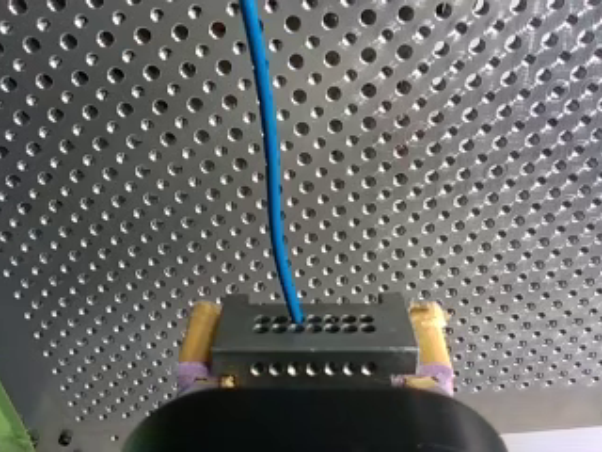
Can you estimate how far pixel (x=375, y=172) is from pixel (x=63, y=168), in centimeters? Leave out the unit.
19
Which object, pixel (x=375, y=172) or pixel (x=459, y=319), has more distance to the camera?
pixel (x=459, y=319)
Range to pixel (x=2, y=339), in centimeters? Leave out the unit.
43
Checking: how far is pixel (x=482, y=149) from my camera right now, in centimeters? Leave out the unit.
34
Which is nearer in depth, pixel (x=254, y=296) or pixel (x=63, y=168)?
pixel (x=63, y=168)
